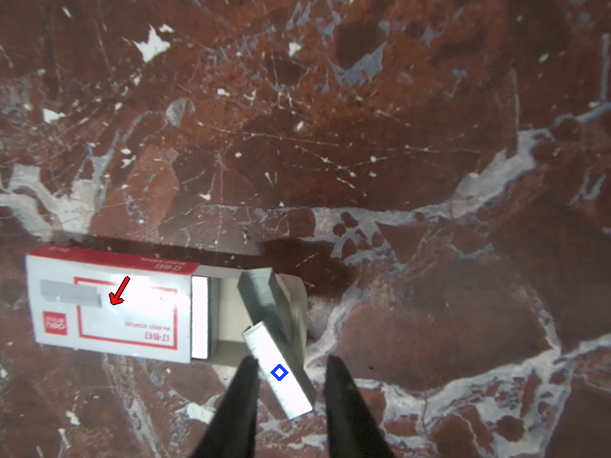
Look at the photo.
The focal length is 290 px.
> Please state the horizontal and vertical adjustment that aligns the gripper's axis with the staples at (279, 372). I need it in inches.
left 0.1 in, down 0.2 in
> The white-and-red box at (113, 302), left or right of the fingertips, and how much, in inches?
left 2.8 in
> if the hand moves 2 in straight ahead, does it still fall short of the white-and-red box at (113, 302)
no
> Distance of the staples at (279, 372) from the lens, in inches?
3.9 in
